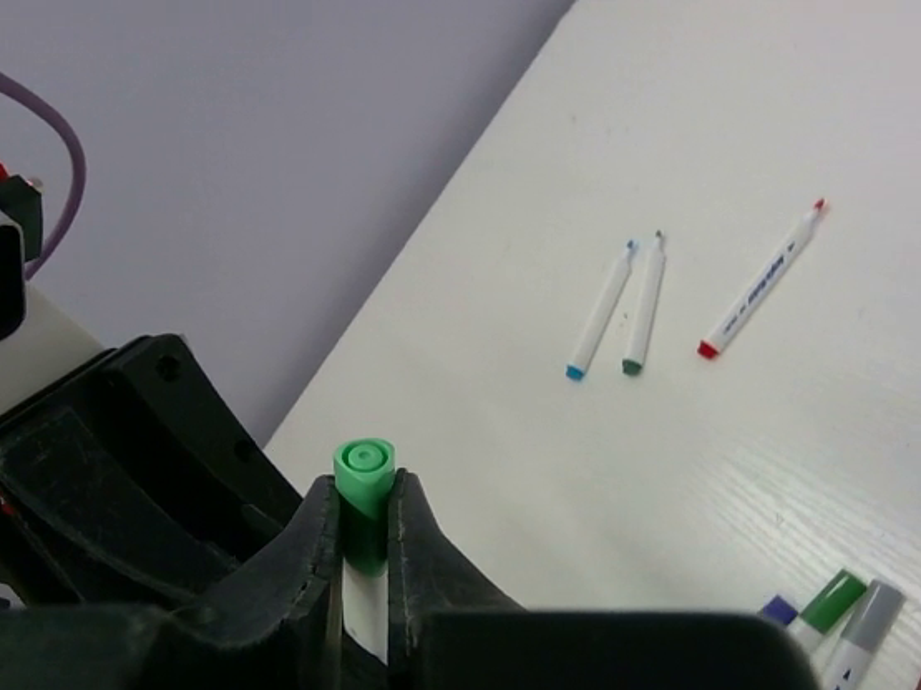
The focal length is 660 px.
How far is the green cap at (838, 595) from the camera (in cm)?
29.9
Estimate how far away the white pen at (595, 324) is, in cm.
49.4
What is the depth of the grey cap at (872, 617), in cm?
29.1
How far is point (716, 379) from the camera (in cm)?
38.8
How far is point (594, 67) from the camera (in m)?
0.600
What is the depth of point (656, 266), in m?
0.453
